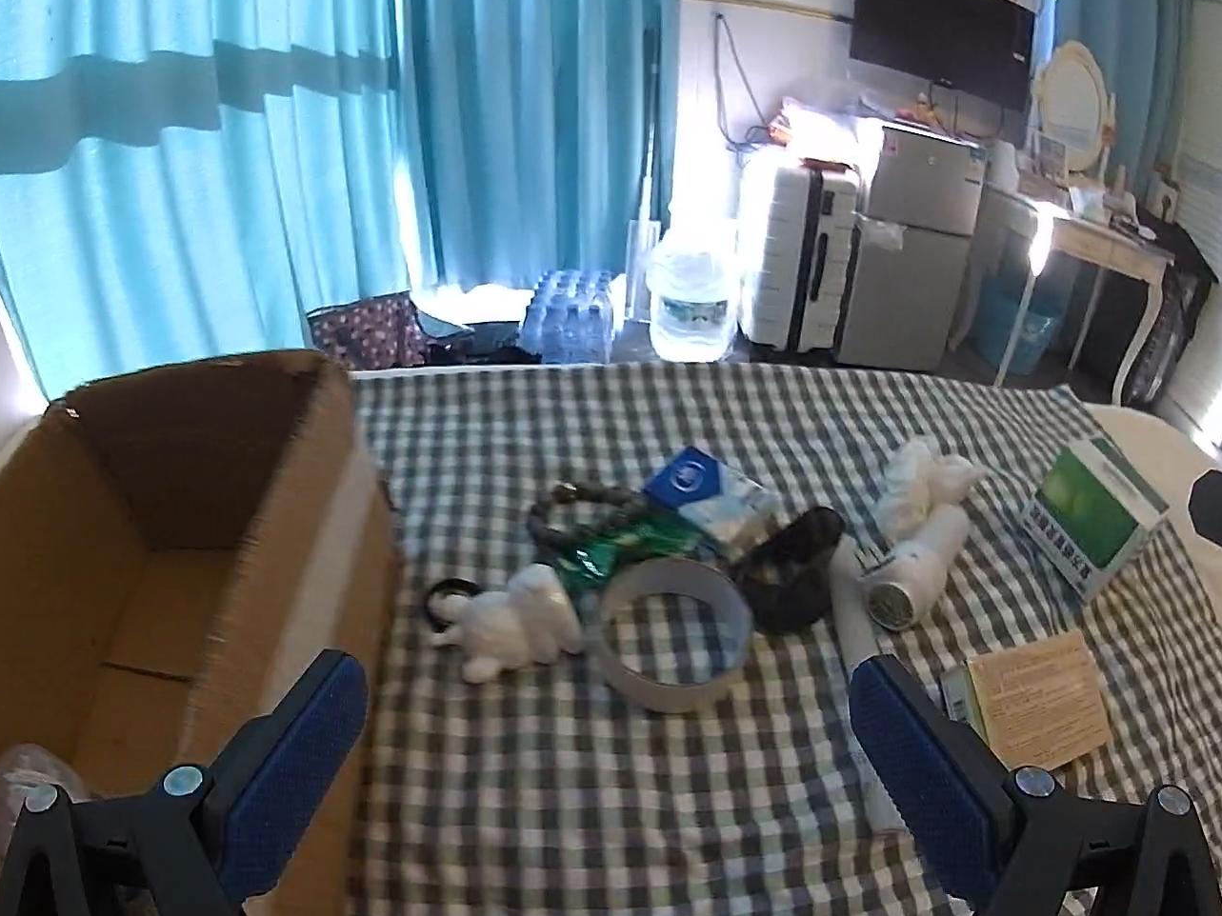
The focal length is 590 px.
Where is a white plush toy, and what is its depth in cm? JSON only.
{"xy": [515, 626], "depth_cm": 28.9}
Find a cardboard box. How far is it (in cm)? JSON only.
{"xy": [171, 544], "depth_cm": 33.3}
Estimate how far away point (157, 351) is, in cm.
77.5
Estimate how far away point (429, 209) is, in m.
1.813
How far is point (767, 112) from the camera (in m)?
1.548
